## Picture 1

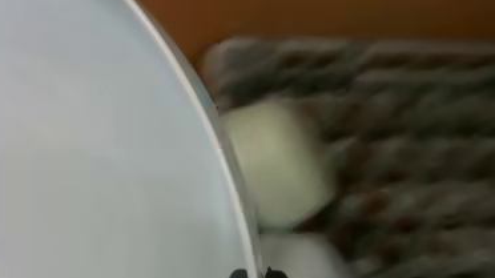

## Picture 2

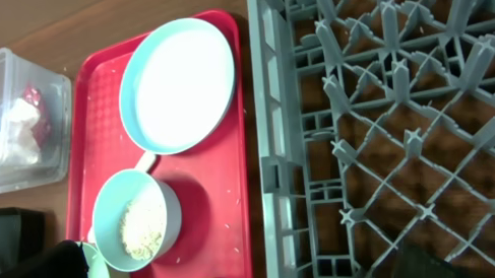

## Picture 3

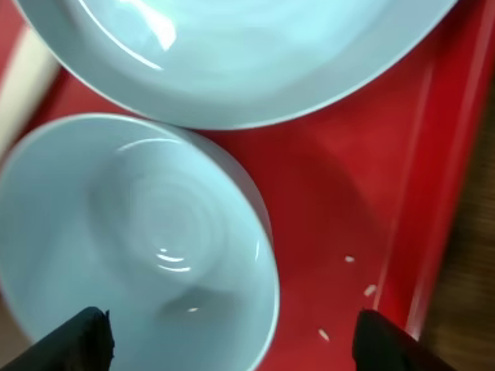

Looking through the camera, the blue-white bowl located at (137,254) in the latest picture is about 196 mm away.
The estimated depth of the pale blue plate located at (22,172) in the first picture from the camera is 138 mm.
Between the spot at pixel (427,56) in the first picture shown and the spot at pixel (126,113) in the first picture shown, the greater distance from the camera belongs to the spot at pixel (427,56) in the first picture shown.
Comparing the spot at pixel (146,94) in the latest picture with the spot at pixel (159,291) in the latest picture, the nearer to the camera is the spot at pixel (146,94) in the latest picture.
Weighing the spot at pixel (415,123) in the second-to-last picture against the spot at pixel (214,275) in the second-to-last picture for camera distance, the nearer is the spot at pixel (415,123) in the second-to-last picture.
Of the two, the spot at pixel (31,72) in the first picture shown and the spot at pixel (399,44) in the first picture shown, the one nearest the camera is the spot at pixel (31,72) in the first picture shown.
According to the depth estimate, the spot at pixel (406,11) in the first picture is 417 mm from the camera.
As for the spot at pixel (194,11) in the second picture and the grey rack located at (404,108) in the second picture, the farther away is the spot at pixel (194,11) in the second picture.
